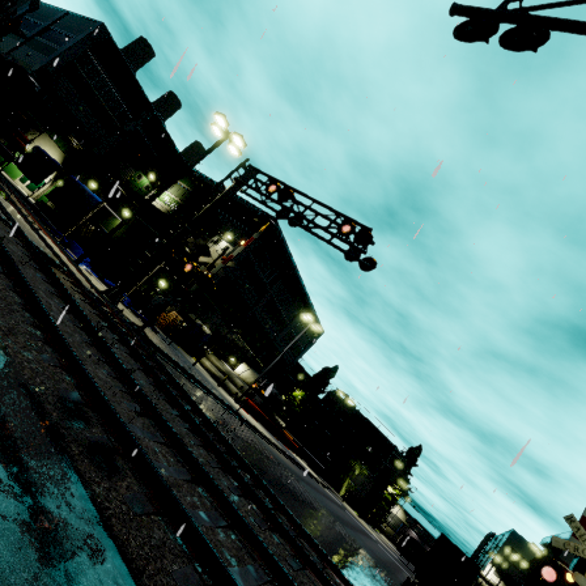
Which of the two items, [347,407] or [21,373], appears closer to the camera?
[21,373]

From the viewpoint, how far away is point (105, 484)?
425cm

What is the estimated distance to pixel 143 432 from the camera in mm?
6707

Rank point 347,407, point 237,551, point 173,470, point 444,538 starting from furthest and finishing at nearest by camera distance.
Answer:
point 347,407, point 444,538, point 173,470, point 237,551

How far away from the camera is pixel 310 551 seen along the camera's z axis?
32.8 feet

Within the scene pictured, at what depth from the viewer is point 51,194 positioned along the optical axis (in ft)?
77.2

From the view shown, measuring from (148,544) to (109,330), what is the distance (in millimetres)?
9328

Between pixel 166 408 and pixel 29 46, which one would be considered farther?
pixel 29 46

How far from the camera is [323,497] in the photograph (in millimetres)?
33909

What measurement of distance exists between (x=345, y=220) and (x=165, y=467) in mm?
11270

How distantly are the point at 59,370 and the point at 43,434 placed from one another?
1757mm

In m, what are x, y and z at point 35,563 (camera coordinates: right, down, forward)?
(-1.67, 1.75, 2.68)

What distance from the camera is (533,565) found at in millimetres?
10669

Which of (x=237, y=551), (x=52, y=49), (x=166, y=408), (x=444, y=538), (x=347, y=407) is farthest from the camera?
(x=347, y=407)

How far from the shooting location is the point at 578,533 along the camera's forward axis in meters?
10.9

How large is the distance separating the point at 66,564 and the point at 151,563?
3.40 feet

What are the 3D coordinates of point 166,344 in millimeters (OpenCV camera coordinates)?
(-7591, 3090, 24866)

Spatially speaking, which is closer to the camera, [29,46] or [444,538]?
[444,538]

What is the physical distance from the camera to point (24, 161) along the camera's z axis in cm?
2633

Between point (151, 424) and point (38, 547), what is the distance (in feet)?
15.6

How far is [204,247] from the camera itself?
36.8 m

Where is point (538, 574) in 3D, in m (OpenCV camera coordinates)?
(6.06, 6.99, 10.55)

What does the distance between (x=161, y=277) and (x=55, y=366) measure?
3026 centimetres
